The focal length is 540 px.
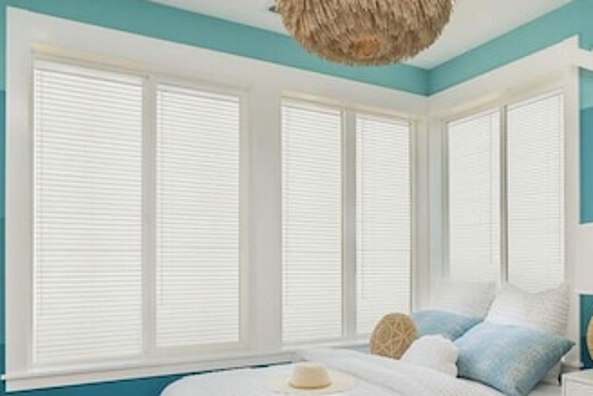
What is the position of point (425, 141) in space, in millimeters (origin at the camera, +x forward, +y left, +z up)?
(4183, -1010, 421)

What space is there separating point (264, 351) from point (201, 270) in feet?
2.12

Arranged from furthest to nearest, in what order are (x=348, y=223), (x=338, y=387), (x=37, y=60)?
(x=348, y=223) > (x=37, y=60) > (x=338, y=387)

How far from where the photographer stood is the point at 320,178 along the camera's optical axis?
3847mm

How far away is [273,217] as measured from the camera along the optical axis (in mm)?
3535

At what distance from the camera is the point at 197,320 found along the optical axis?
332 cm

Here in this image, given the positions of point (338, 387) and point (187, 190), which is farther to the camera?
point (187, 190)

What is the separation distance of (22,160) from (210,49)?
1239mm

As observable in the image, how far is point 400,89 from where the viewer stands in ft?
13.5

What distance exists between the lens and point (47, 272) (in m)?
3.00

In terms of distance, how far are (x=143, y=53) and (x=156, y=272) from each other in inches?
48.9

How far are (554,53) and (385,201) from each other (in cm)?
152

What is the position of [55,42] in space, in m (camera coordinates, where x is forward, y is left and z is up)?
(3.09, 1.23, 0.79)

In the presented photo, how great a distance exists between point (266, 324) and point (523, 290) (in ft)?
5.25

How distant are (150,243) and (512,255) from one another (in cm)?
223

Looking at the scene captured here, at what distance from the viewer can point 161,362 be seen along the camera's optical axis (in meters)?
3.12

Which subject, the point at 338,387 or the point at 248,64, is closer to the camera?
the point at 338,387

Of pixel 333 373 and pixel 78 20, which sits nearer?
pixel 333 373

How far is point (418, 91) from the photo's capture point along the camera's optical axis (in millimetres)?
4207

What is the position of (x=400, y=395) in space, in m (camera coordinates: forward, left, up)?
(2.28, -0.46, -0.87)

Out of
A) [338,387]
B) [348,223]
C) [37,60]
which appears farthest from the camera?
[348,223]

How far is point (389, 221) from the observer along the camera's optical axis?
4.05 m

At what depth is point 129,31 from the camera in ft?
10.8
